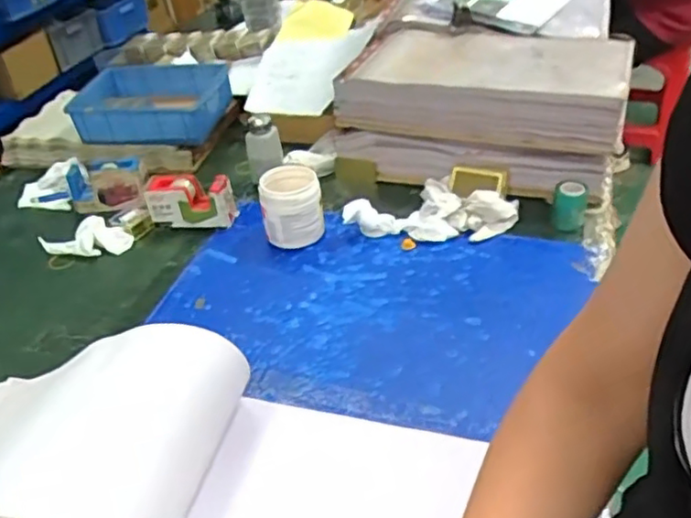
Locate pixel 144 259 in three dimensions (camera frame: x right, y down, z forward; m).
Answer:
(-0.333, 0.001, 1.017)

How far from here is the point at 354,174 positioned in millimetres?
1172

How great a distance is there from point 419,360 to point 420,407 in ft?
0.264

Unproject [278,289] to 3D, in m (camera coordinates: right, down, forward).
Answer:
(-0.101, 0.046, 0.935)

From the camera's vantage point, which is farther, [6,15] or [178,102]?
[6,15]

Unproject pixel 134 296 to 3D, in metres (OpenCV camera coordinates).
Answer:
(-0.324, 0.057, 0.944)

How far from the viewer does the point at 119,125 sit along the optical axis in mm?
1165

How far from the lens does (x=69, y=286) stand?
0.957 metres

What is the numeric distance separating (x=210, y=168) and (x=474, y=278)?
0.573 m

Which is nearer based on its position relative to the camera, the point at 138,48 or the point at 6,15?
the point at 138,48

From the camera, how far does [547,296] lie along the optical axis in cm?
89.9

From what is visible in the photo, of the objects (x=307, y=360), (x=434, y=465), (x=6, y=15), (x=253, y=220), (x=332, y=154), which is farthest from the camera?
(x=6, y=15)

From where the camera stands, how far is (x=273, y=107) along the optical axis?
1.340 m

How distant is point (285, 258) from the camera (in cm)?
100.1

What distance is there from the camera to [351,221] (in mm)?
1015

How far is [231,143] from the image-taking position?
4.330 ft

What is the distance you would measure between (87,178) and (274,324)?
0.515 metres

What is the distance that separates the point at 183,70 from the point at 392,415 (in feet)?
2.957

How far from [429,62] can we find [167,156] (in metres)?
0.521

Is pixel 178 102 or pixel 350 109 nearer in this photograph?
pixel 350 109

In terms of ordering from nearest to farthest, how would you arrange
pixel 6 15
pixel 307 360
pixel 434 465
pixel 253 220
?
1. pixel 434 465
2. pixel 307 360
3. pixel 253 220
4. pixel 6 15

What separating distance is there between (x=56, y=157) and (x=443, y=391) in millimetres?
914

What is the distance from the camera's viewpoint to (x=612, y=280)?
37.1cm
